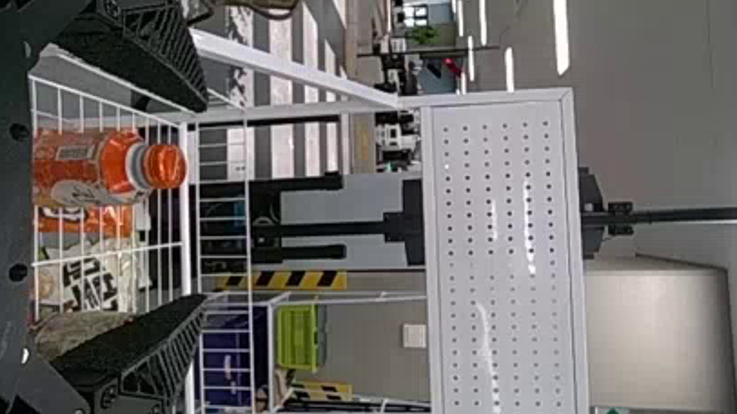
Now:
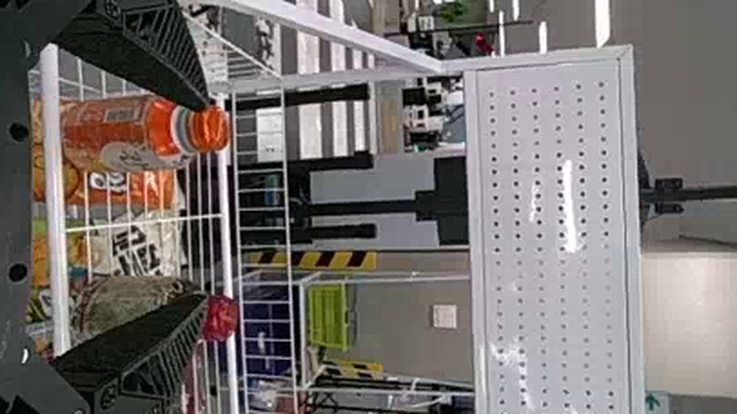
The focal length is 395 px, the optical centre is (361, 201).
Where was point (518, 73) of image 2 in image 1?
[469, 111]
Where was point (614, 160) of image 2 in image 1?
[558, 193]
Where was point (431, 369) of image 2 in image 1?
[402, 389]
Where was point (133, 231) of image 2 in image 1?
[87, 261]
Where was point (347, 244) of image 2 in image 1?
[317, 264]
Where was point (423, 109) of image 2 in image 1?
[396, 128]
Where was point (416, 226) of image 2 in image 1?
[385, 246]
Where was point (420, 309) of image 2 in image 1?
[390, 329]
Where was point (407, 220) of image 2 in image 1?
[376, 241]
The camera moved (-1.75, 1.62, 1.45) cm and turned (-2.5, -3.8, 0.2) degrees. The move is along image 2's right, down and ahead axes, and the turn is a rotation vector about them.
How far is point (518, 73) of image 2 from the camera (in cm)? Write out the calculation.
Match in image 1: (469, 111)
Lens distortion: small
Corrected for the turn = (469, 111) rotated by (2.5, 3.8, -0.2) degrees = (499, 90)
Parallax in x = 499 - 518 = -19 px
Pixels from centre = 499 - 361 = 138 px
Depth = (focal length * move right - pixels from centre * move ahead) / parallax = (395 * (-1.75) - 138 * 1.45) / (-19) = (-691.25 - 200.1) / (-19) = -891.35 / (-19) = 46.9 cm
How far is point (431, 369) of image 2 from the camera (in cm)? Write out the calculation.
Match in image 1: (402, 389)
Lens distortion: small
Corrected for the turn = (402, 389) rotated by (2.5, 3.8, -0.2) degrees = (428, 370)
Parallax in x = 428 - 431 = -3 px, too small to triangulate
Depth: about 213.0 cm
